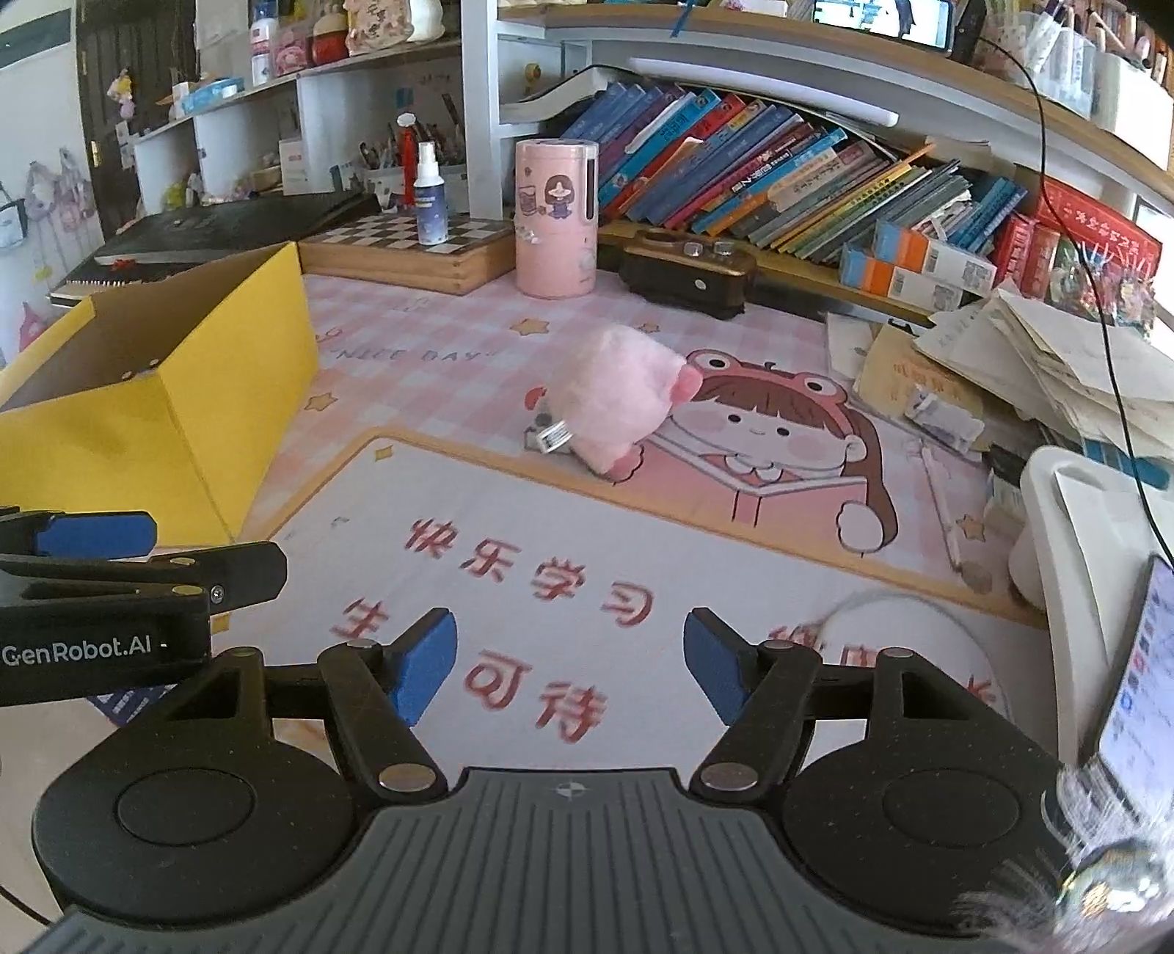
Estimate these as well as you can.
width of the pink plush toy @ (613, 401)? It measures about 6.6 centimeters.
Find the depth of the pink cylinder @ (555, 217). It's 48.6 centimeters away.
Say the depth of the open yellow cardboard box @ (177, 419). Looks like 22.4 centimeters.
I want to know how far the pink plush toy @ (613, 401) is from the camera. Approximately 29.6 centimeters.
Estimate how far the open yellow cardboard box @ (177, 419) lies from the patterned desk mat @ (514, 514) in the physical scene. My estimate is 19.4 centimeters.
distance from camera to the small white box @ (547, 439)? I'd say 30.1 centimeters.
